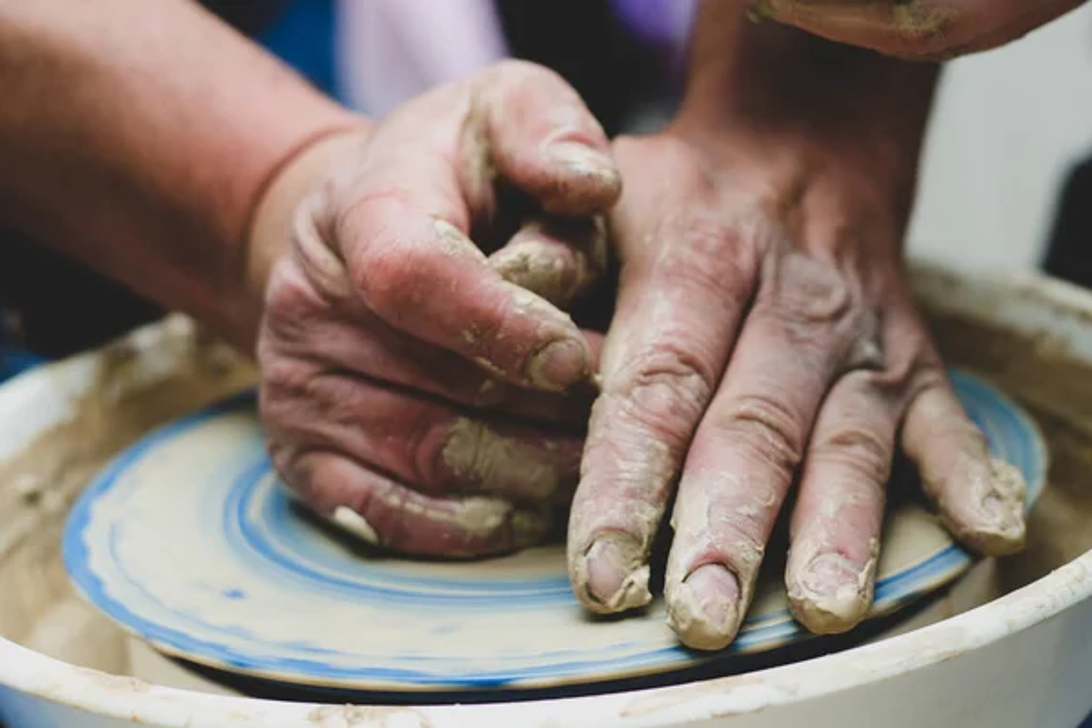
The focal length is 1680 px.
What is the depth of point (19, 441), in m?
0.623
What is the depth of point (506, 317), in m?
0.447
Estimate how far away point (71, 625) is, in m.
0.577
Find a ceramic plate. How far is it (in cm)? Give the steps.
Pixel: (399, 614)
Edges: (71, 570), (952, 577)
Apparent span = √((952 − 71)² + (577 − 570)²) = 881 px
True span ≈ 25.0 cm
Depth = focal length × true span ÷ apparent span = 1680 × 25.0 ÷ 881 = 47.7 cm
